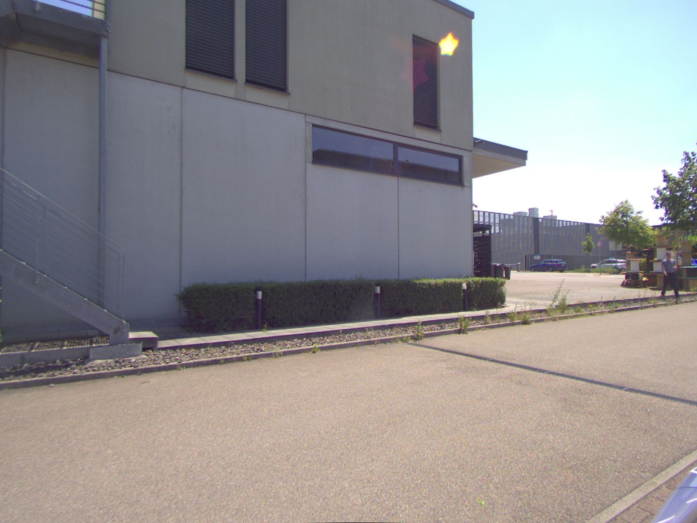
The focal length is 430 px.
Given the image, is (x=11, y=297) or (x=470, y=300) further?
(x=470, y=300)

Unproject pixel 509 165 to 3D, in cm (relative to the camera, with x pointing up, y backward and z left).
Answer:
(342, -1586, -599)

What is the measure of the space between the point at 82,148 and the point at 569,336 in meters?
9.88

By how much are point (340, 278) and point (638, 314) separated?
840 centimetres

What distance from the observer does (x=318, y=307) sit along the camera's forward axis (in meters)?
9.27

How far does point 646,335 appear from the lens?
27.3 feet

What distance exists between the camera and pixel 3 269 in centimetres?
572

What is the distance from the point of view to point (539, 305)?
12294mm

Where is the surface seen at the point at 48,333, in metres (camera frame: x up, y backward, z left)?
(-1.17, -7.50, 5.11)

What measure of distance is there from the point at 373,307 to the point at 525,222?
68851mm

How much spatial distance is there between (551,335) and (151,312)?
7990 millimetres

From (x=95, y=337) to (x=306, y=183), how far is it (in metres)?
5.66

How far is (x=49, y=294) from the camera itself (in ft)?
19.5

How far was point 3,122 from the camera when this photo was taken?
294 inches

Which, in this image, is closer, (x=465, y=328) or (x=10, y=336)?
(x=10, y=336)

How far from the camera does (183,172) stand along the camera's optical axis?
29.7 ft

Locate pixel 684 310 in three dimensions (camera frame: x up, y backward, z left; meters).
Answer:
(-1.40, -12.53, -9.89)

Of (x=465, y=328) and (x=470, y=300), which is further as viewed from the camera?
(x=470, y=300)

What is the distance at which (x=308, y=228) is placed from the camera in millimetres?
10592

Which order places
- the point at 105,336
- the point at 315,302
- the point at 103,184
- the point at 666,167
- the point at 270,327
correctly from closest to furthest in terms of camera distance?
the point at 105,336 < the point at 103,184 < the point at 270,327 < the point at 315,302 < the point at 666,167

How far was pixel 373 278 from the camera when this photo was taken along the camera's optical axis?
33.9 feet

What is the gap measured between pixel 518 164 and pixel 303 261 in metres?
9.59

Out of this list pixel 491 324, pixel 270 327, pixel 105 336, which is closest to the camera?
pixel 105 336
